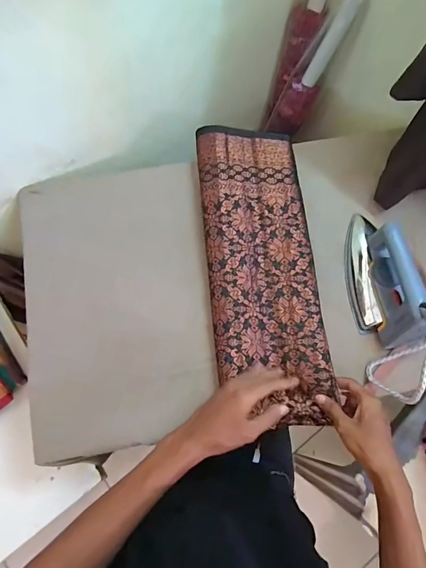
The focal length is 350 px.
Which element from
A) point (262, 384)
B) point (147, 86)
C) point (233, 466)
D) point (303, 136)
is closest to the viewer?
point (262, 384)

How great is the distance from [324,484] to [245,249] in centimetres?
94.0

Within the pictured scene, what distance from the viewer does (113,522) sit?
37.5 cm

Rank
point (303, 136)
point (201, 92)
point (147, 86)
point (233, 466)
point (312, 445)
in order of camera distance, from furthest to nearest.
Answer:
point (312, 445) > point (303, 136) > point (201, 92) > point (147, 86) > point (233, 466)

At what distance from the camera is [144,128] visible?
2.447ft

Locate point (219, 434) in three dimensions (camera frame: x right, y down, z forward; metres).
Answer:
(0.008, 0.183, 0.429)

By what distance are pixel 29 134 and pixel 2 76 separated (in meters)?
0.097

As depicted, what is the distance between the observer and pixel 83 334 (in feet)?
2.239

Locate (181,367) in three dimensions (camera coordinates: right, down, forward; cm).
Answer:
(-7.0, 18.5, 77.9)

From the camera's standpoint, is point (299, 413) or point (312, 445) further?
point (312, 445)

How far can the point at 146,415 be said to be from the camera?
2.414 ft

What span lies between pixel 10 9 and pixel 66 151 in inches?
8.99

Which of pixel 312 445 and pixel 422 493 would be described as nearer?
pixel 422 493

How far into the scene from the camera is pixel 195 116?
0.815 metres

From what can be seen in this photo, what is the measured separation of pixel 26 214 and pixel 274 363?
0.492m

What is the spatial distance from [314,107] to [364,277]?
457mm

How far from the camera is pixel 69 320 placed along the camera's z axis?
668 millimetres

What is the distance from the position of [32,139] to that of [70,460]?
0.541m

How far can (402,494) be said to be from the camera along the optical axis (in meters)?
0.380

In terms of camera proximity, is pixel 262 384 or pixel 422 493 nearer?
pixel 262 384

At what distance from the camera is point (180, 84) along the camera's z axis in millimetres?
735

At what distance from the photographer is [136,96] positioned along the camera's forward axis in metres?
0.683

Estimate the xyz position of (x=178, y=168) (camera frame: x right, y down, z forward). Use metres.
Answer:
(-0.073, -0.244, 0.745)
